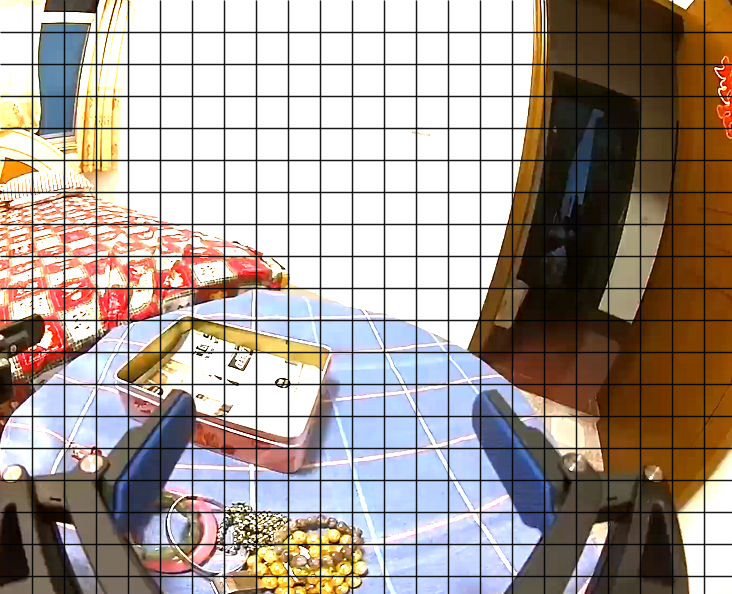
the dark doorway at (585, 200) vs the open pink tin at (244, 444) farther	The dark doorway
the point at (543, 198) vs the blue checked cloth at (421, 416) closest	The blue checked cloth at (421, 416)
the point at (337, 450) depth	0.29 m
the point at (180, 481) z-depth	0.22 m
